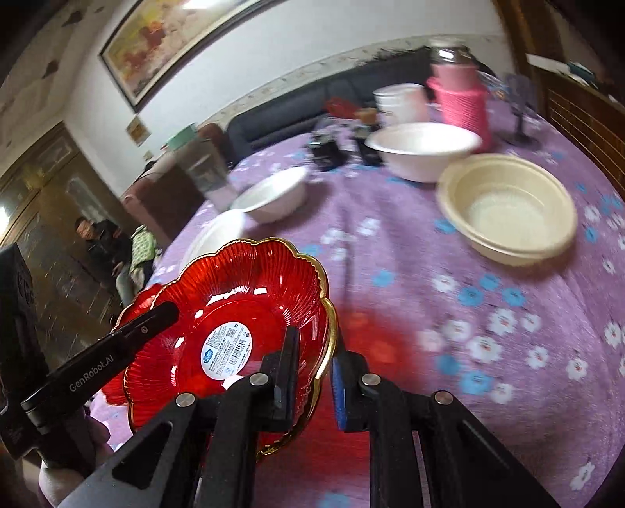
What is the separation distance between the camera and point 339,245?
275 mm

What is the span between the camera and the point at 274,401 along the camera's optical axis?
7.0 centimetres

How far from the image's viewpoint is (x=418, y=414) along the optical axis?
0.062 m

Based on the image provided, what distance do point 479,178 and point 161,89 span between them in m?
2.381

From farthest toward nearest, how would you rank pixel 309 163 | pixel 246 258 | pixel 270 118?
pixel 270 118
pixel 309 163
pixel 246 258

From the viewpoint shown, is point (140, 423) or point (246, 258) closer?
point (140, 423)

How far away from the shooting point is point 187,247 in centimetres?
46.2

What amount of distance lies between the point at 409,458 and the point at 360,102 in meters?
1.505

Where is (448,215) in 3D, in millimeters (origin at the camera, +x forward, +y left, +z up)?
(182, -123, 48)

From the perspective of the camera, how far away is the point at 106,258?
1.787m

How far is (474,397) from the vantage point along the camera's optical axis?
120 millimetres

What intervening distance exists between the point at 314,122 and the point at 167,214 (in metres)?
1.062

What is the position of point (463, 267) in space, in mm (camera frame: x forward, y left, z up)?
(189, -143, 2)

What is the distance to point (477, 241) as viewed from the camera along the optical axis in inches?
6.15

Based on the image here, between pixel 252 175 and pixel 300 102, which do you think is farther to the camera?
pixel 300 102

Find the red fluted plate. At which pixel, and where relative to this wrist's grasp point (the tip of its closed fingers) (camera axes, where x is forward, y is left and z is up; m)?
(242,297), offset (0.060, 0.055, 0.013)

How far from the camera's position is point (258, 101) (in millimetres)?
1444

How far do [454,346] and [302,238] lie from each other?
8.85 inches
